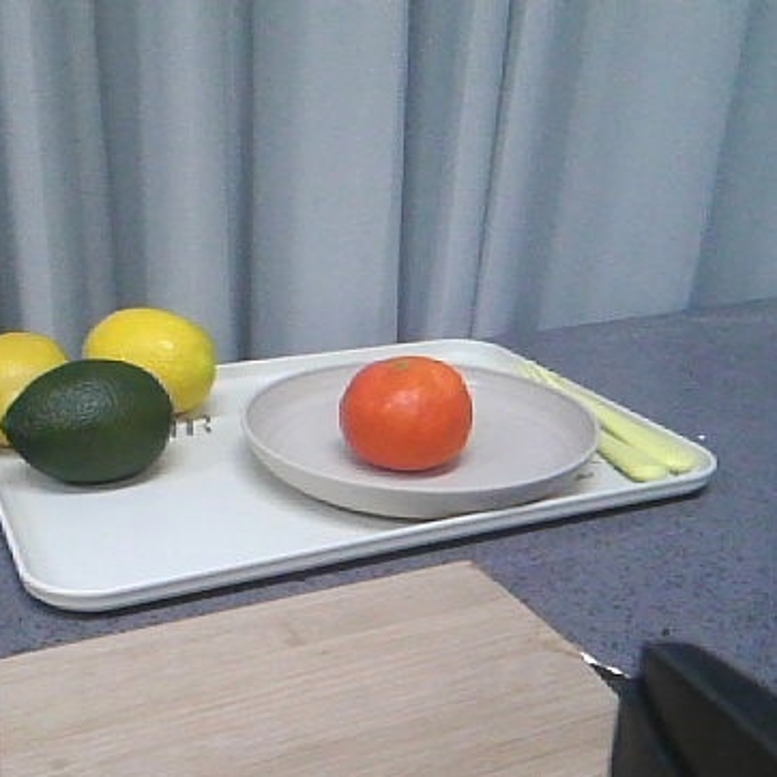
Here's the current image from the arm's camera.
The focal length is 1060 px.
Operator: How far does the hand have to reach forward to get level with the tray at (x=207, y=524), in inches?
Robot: 15.0 inches along the approach axis.
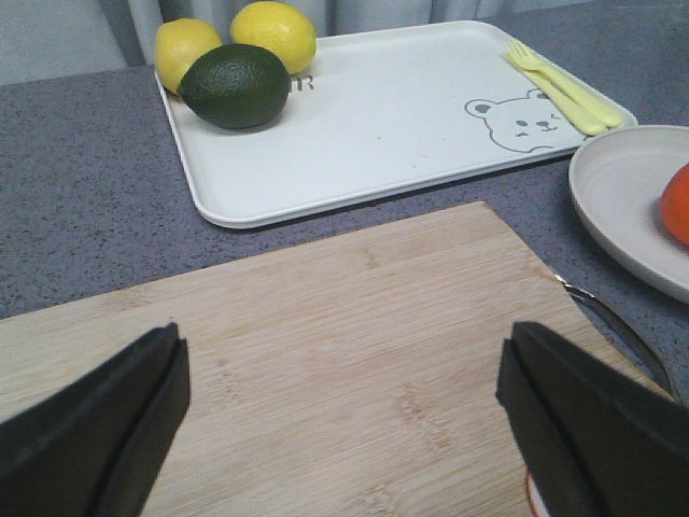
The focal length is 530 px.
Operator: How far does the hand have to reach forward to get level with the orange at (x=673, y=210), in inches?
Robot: 9.1 inches along the approach axis.
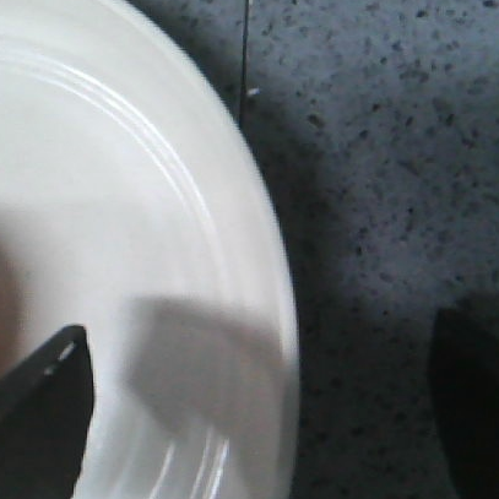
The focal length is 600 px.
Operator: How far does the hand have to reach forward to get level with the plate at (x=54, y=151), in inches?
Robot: 1.6 inches along the approach axis.
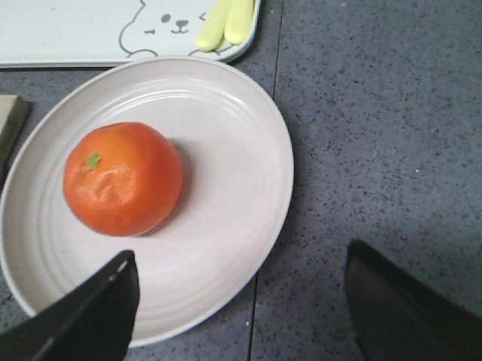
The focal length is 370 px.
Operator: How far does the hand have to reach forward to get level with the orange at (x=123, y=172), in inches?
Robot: 3.7 inches along the approach axis.
